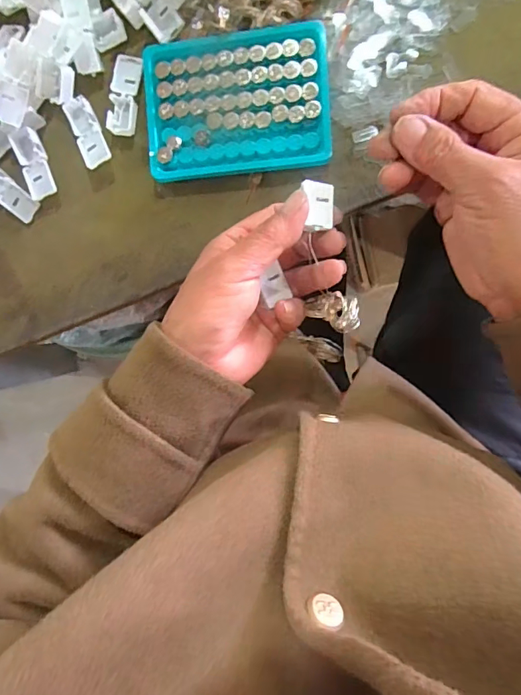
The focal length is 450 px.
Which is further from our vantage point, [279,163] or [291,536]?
[279,163]

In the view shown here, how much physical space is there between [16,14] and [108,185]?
137 millimetres

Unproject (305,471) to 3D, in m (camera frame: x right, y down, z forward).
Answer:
(0.022, 0.061, 0.221)

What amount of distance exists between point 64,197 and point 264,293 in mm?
193

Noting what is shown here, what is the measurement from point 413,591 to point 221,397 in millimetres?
136

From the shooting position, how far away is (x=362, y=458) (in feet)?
0.760

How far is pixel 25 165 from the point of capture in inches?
13.37

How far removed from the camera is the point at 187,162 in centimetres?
32.6

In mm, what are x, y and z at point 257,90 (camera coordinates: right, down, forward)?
(-2, -178, 311)

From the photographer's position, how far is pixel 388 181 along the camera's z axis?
9.68 inches

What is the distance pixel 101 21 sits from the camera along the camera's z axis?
0.325 meters

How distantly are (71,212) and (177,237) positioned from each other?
0.088m

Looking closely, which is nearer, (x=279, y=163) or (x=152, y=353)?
(x=152, y=353)

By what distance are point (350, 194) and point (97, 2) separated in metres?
0.229

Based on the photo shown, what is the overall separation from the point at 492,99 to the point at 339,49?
13.5 centimetres

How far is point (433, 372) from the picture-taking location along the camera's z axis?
41.2 cm

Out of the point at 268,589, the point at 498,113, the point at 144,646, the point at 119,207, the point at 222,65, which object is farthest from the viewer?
the point at 119,207

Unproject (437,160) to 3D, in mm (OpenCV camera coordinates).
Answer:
(90, -95, 229)

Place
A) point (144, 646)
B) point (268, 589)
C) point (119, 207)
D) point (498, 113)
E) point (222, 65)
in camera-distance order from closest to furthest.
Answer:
point (144, 646) < point (268, 589) < point (498, 113) < point (222, 65) < point (119, 207)

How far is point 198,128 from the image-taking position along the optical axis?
0.320 m

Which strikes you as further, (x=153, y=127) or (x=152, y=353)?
(x=153, y=127)

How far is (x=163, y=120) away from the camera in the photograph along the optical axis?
32.2cm

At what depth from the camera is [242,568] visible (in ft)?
0.646
